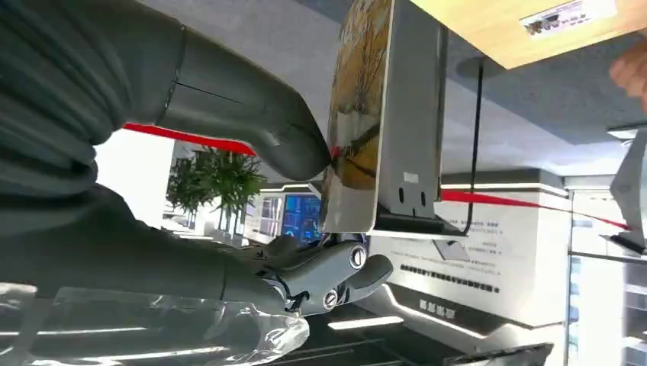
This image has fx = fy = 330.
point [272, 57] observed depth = 2.2 m.
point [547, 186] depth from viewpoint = 4.3 m.
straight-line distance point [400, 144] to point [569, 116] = 2.3 m.
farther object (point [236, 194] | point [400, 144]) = Point [236, 194].
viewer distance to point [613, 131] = 2.7 m.
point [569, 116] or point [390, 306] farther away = Point [390, 306].
